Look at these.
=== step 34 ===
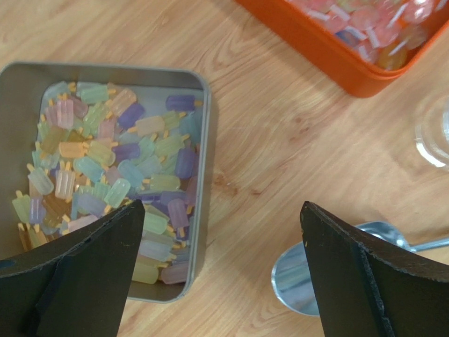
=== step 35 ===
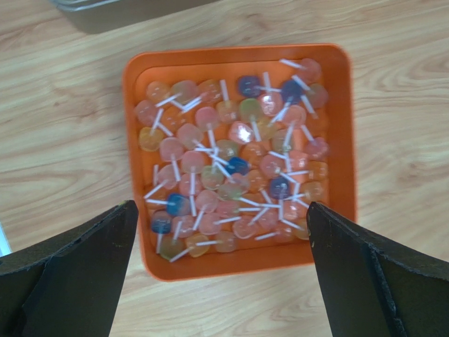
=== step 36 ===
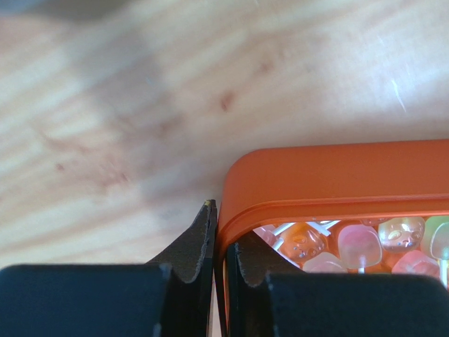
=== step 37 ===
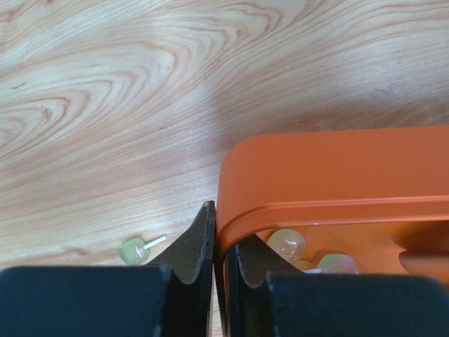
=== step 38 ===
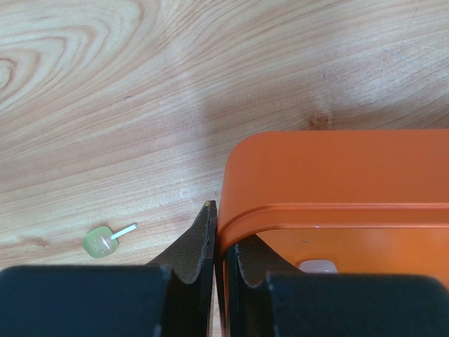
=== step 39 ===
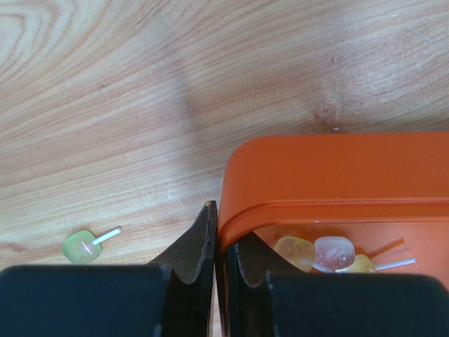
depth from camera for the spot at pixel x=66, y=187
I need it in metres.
About 0.178 metres.

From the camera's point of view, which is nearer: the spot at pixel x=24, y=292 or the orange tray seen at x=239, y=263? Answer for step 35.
The spot at pixel x=24, y=292, I think.

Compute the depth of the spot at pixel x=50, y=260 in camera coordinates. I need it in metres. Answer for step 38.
0.225 metres.

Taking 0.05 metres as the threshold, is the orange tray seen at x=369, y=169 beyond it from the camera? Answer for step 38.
Yes.

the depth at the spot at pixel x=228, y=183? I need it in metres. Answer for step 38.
Close to 0.114 metres.

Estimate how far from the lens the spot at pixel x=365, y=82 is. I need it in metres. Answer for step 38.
That's 0.166 metres.

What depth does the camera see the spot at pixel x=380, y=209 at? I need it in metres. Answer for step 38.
Close to 0.090 metres.

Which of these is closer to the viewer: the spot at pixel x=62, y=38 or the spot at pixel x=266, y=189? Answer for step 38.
The spot at pixel x=266, y=189 is nearer the lens.

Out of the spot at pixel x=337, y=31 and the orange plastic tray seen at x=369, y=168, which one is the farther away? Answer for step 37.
The spot at pixel x=337, y=31, by depth.

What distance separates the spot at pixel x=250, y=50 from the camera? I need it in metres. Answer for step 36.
I'd estimate 0.128 metres.

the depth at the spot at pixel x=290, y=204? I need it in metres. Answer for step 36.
Roughly 0.097 metres.

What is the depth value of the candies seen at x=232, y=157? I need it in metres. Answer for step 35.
Its depth is about 0.296 metres.

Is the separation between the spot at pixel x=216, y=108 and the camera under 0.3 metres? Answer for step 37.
Yes.

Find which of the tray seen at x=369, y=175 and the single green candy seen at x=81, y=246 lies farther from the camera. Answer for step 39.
The single green candy is more distant.

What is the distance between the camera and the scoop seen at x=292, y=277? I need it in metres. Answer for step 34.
The scoop seen at x=292, y=277 sits about 0.216 metres away.

